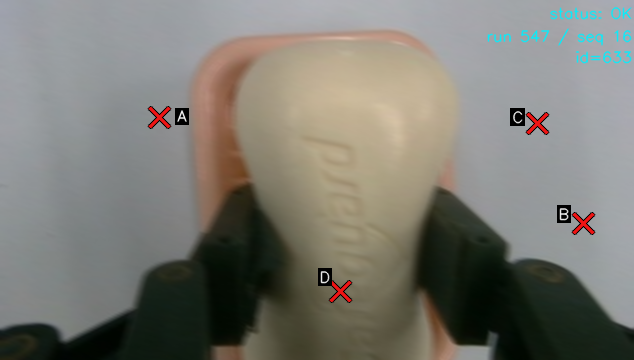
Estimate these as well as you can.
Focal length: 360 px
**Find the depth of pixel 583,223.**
approx. 17.1 centimetres

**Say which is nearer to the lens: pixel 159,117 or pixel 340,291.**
pixel 340,291

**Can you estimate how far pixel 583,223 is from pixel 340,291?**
approx. 14.8 centimetres

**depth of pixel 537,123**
approx. 16.4 centimetres

